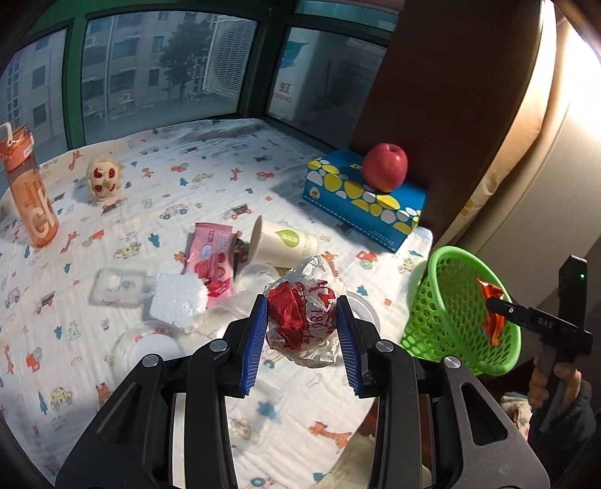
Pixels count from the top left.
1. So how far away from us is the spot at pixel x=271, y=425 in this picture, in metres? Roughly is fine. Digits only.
0.18
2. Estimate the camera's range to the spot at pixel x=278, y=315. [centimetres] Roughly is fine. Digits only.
11
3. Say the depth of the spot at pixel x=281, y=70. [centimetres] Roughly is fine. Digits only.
85
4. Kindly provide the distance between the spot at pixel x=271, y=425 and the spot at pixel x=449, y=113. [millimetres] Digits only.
581
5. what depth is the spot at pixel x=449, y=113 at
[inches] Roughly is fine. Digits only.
14
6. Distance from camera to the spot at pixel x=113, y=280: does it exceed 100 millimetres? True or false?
True.
